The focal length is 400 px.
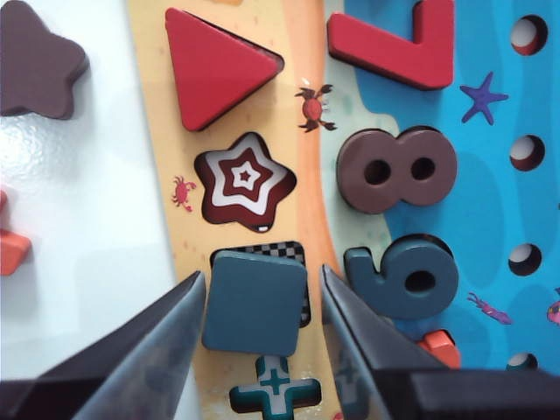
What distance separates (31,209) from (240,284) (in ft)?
0.251

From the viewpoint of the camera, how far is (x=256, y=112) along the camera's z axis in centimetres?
13.6

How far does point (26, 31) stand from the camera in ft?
0.385

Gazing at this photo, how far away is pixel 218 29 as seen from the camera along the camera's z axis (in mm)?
131

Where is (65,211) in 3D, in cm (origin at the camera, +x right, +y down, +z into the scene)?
(-7.6, 0.1, 13.9)

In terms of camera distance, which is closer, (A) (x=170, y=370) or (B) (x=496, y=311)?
(A) (x=170, y=370)

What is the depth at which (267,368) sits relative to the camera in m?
0.162

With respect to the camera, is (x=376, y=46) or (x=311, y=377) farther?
(x=311, y=377)

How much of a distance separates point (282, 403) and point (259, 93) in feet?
0.403

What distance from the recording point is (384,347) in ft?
0.235

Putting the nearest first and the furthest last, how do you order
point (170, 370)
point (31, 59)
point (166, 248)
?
point (170, 370) < point (31, 59) < point (166, 248)

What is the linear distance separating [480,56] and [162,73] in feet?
0.351

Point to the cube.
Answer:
(255, 302)

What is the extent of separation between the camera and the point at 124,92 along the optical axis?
13.5 centimetres

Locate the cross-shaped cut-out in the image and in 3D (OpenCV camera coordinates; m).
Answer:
(273, 388), at (-0.005, 0.074, 0.164)

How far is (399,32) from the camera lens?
133 millimetres

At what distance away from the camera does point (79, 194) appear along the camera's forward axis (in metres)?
0.139

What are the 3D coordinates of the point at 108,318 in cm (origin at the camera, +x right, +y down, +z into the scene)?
(-6.5, 4.0, 14.7)

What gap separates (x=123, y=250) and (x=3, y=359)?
6.1cm
